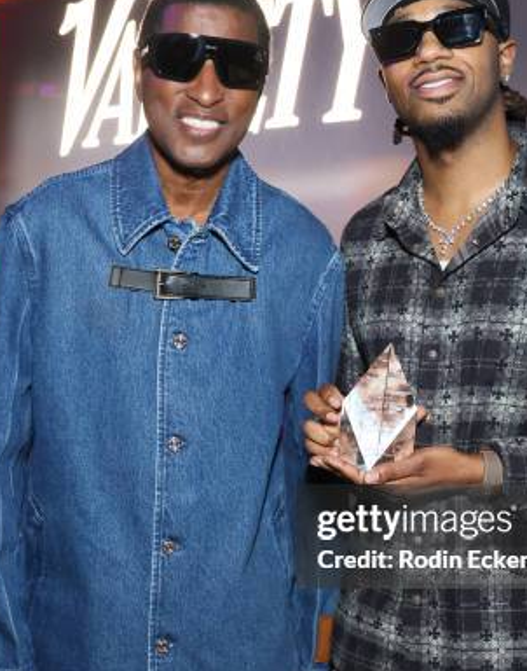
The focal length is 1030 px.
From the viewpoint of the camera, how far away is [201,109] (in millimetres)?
1515

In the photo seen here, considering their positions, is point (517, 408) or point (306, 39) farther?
point (306, 39)

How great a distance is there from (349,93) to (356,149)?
0.79 feet

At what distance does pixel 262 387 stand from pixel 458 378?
1.01ft

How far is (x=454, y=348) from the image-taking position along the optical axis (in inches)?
62.4

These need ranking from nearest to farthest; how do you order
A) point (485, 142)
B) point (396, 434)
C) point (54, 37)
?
point (396, 434) → point (485, 142) → point (54, 37)

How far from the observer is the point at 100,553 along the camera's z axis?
1440mm

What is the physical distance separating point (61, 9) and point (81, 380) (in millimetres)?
6378

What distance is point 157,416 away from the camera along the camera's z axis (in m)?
1.46

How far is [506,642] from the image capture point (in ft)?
4.99

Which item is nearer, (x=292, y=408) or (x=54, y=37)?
(x=292, y=408)

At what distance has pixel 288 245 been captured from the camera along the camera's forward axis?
1.58m

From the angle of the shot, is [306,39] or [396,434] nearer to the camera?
[396,434]

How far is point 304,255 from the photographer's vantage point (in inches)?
62.8

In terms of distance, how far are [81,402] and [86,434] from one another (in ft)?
0.15

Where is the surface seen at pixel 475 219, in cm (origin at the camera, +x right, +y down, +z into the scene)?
(34, -19, 164)

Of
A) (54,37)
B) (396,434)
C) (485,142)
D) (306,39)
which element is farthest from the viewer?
(54,37)

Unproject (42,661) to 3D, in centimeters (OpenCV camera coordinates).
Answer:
(-32, 47, 151)

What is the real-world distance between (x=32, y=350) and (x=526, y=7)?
2.58 meters

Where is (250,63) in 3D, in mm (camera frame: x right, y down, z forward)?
(-19, -401, 1537)

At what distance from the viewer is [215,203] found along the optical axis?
1556mm

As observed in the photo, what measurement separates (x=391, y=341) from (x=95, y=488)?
0.52 m

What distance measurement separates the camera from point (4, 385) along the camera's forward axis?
1.45 metres
